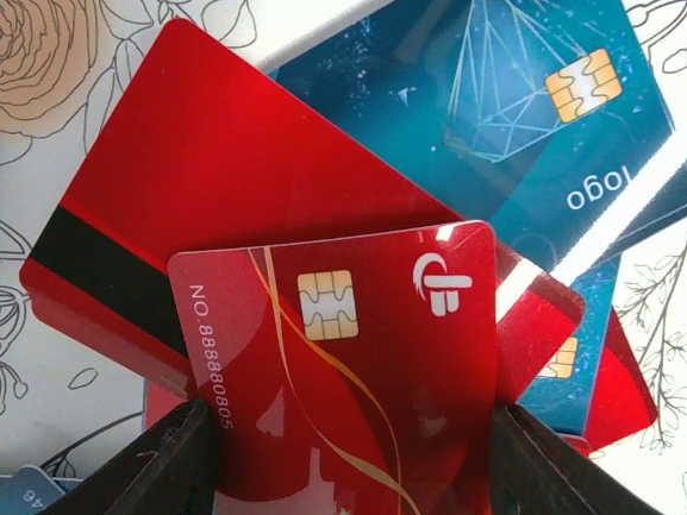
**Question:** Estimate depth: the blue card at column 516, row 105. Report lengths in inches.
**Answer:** about 3.3 in

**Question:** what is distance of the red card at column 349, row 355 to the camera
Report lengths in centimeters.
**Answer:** about 8.2 cm

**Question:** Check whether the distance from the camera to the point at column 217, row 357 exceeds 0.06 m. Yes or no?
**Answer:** yes

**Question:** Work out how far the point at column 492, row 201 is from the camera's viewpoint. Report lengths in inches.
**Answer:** about 3.5 in

